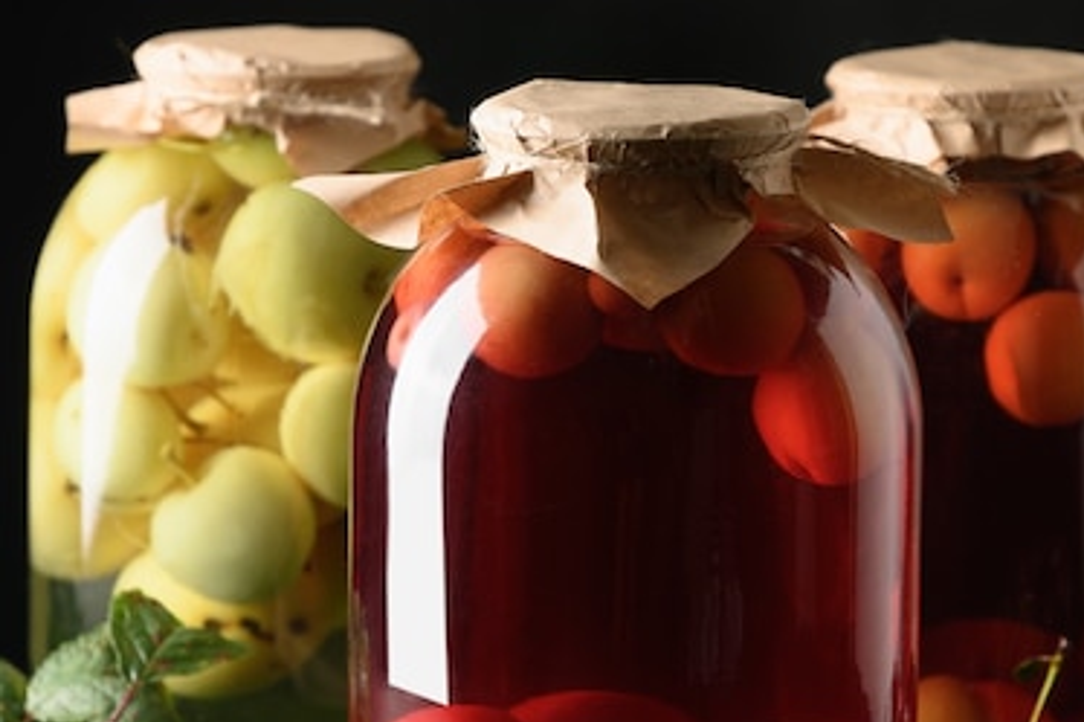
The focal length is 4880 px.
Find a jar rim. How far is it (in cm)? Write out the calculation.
Location: (633, 120)
Edges: (470, 120), (807, 117)
Size in pixels = √((807 − 470)² + (120 − 117)²) = 337 px
Real size ≈ 8.7 cm
Distance = focal length × real size ÷ size in pixels = 4880 × 8.7 ÷ 337 = 126.0 cm
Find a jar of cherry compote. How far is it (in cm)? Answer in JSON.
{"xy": [633, 561], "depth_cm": 126.2}
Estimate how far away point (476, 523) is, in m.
1.276
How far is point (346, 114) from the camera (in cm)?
148.8
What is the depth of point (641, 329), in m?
1.259
